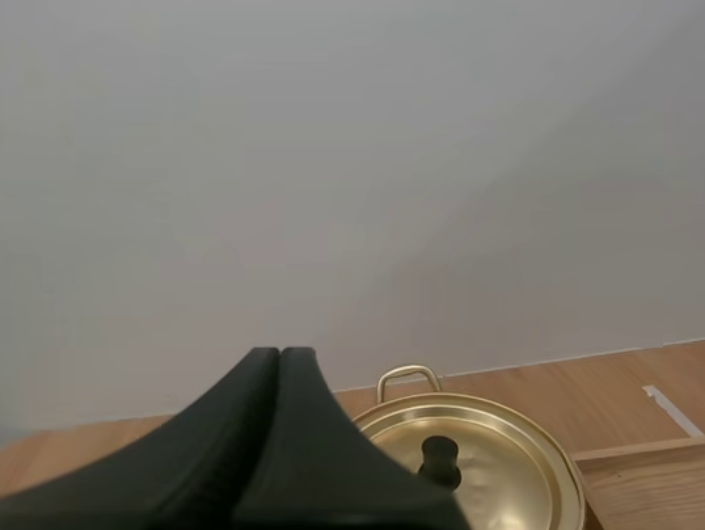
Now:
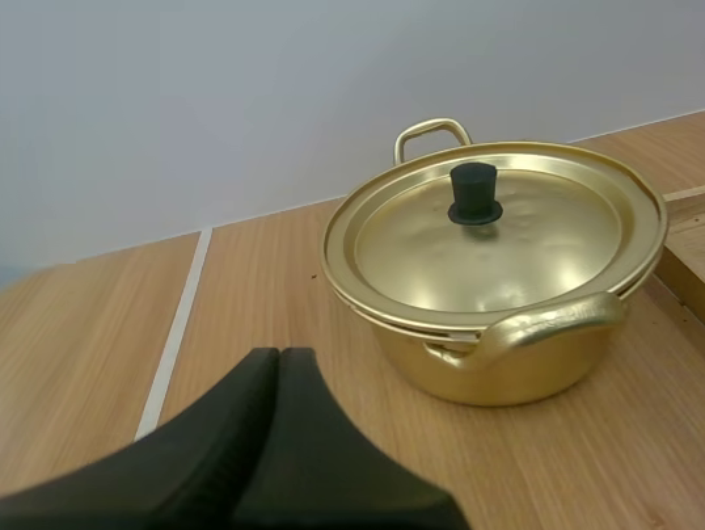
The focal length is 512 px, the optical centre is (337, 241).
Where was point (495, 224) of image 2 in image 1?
[455, 493]
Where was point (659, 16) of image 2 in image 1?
[595, 279]
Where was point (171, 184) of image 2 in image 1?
[175, 369]
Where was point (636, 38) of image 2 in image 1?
[577, 293]
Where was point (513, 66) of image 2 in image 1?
[478, 304]
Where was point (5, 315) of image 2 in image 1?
[0, 484]
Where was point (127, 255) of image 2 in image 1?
[124, 428]
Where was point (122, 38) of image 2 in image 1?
[159, 255]
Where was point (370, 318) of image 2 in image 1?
out of view
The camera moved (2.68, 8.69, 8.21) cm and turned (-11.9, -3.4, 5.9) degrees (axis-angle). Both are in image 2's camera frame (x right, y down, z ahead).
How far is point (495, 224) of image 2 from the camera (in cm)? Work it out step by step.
In image 1: (455, 493)
Lens distortion: small
Without the rotation = (455, 493) rotated by (11.9, 3.4, -5.9) degrees = (496, 361)
Disparity in y = 361 - 224 = 137 px
Pixels from centre = 361 - 241 = 120 px
Depth = (focal length * move down - pixels from centre * move ahead) / disparity = (512 * 8.69 - 120 * 8.21) / 137 = (4449.28 - 985.2) / 137 = 3464.08 / 137 = 25.3 cm
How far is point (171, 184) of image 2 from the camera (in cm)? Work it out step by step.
In image 1: (175, 369)
Lens distortion: small
Without the rotation = (175, 369) rotated by (11.9, 3.4, -5.9) degrees = (220, 273)
Disparity in y = 273 - 184 = 89 px
Pixels from centre = 273 - 241 = 32 px
Depth = (focal length * move down - pixels from centre * move ahead) / disparity = (512 * 8.69 - 32 * 8.21) / 89 = (4449.28 - 262.72) / 89 = 4186.56 / 89 = 47.0 cm
